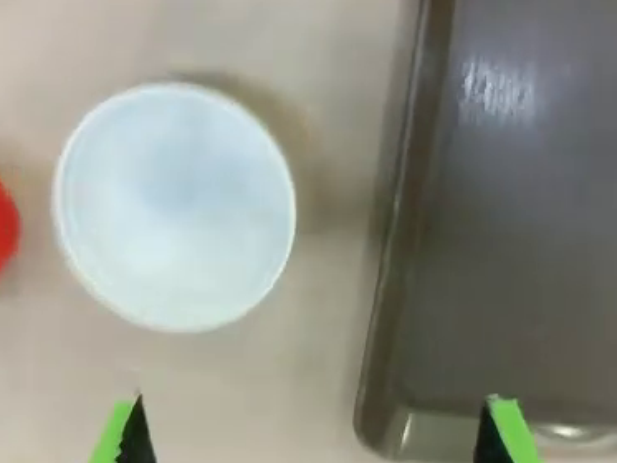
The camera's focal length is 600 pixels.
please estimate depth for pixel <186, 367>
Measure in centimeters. 34.8 cm
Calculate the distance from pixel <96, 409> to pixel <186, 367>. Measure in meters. 0.076 m
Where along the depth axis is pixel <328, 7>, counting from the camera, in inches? 10.9 in
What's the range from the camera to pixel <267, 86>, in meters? 0.291 m
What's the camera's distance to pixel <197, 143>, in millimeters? 295 mm
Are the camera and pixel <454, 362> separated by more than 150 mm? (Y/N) Y
